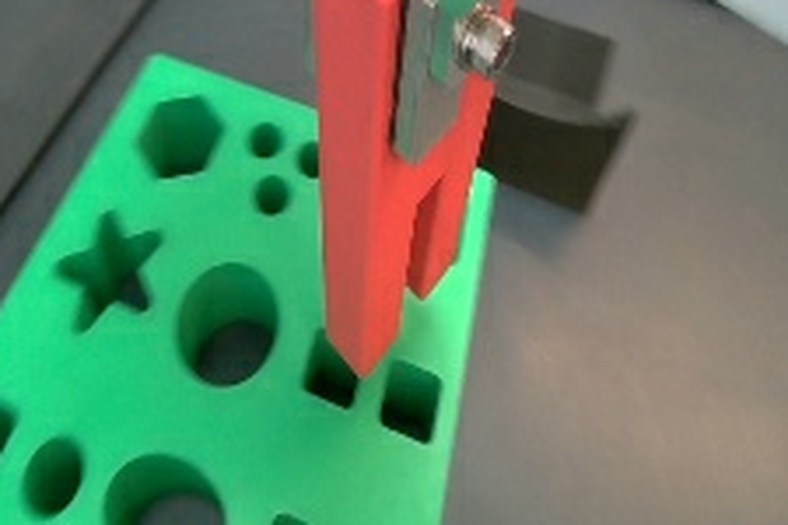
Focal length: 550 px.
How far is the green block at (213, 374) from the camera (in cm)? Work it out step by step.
Actual size ≈ 22.7 cm
Edge pixels: (9, 297), (447, 463)
Apparent size = √((447 − 9)² + (463 − 297)²) = 468 px
Depth = focal length × actual size ÷ apparent size = 550 × 22.7 ÷ 468 = 26.7 cm
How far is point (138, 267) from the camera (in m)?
0.316
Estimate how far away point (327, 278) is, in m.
0.201
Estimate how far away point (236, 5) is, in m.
0.462
